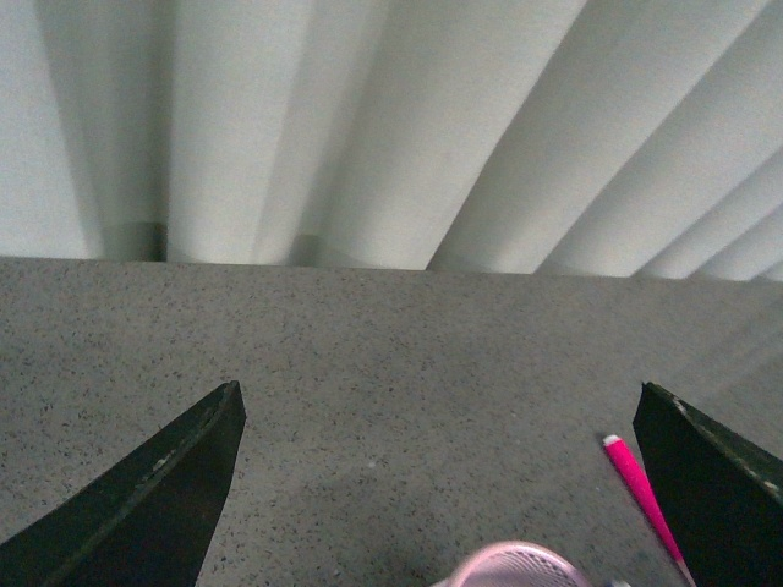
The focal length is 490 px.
Operator: is the pink pen more right than the gripper fingers
Robot: Yes
Operator: Would moving the gripper 10 centimeters in its pointing direction leave it still before the pink pen?
Robot: Yes
Operator: How far vertically does the pink pen sit from the gripper's forward line, in the gripper's own frame in cm?
Robot: 24.4 centimeters down
